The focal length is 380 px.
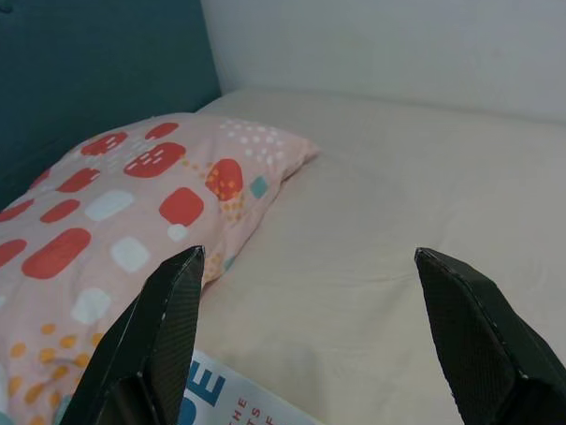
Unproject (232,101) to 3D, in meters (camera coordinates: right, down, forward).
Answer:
(-0.123, -0.269, 0.929)

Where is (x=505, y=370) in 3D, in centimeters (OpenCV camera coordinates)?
(4.0, 2.8, 7.0)

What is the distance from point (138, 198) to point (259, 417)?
29.8 cm

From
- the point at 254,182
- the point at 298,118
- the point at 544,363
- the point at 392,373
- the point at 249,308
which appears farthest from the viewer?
the point at 298,118

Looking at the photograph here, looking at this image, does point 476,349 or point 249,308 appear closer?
point 476,349

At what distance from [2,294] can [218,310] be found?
223mm

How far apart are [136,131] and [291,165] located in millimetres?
259

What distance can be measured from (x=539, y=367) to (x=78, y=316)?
407 mm

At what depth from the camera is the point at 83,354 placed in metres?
0.369

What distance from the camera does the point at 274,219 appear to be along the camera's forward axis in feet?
1.942

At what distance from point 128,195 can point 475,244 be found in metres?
0.450

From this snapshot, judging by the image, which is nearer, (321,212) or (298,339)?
(298,339)

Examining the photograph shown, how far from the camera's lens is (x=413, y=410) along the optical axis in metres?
0.352

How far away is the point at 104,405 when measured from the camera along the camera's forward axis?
61mm

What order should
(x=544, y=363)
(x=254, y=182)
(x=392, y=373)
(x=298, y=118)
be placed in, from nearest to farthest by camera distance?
(x=544, y=363) → (x=392, y=373) → (x=254, y=182) → (x=298, y=118)

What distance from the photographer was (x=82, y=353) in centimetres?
36.9

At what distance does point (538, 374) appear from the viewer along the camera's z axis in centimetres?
6.6

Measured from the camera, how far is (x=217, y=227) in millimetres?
515

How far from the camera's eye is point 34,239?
0.439 m

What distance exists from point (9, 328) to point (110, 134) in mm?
349

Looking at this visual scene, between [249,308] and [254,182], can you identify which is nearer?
[249,308]

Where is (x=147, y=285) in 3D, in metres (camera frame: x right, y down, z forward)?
(-0.031, 0.016, 0.086)

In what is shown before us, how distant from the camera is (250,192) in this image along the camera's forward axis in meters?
0.577
